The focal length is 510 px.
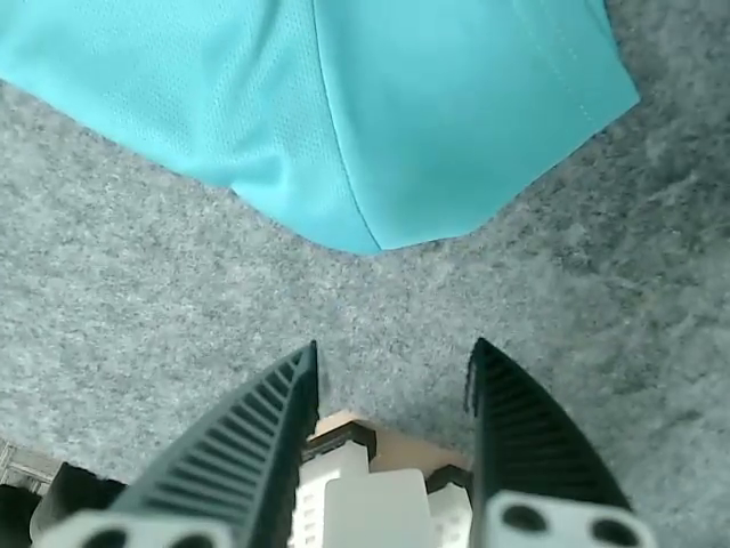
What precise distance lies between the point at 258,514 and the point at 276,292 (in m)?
0.12

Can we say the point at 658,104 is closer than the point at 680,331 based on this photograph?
Yes

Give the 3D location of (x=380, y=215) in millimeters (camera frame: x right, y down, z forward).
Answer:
(6, -19, 163)

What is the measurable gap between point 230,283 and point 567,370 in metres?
0.14

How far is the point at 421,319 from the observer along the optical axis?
203 mm

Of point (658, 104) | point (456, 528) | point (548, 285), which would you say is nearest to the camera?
point (658, 104)

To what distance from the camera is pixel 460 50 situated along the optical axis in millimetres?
156

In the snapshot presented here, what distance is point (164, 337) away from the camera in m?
0.20

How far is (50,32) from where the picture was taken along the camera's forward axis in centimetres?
14.3

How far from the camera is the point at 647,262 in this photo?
7.80 inches

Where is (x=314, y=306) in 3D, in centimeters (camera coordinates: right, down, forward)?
(-1.9, 1.2, 19.9)

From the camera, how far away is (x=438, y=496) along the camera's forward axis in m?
0.24

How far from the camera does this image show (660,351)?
8.55 inches

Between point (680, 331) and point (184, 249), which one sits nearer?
point (184, 249)

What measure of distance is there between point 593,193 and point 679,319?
71mm

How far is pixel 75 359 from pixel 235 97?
0.424 feet

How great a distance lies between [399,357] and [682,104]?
13.5cm

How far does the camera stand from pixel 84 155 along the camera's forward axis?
17.1 cm

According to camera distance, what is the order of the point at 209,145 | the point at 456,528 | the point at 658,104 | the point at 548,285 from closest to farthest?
1. the point at 209,145
2. the point at 658,104
3. the point at 548,285
4. the point at 456,528

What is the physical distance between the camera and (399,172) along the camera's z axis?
6.29 inches

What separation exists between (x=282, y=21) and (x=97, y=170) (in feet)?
0.27

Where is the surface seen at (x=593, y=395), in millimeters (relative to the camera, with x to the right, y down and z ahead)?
(101, 52, 226)
